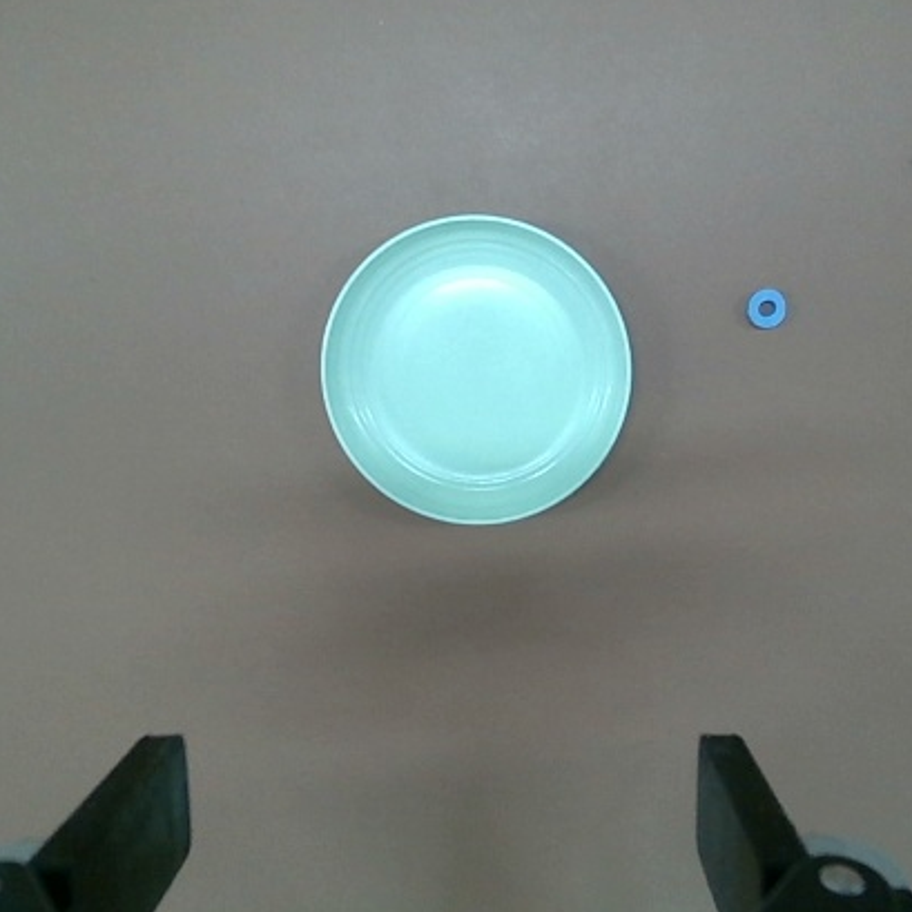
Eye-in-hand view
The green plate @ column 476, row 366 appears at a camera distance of 57 cm.
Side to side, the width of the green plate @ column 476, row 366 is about 20 cm.
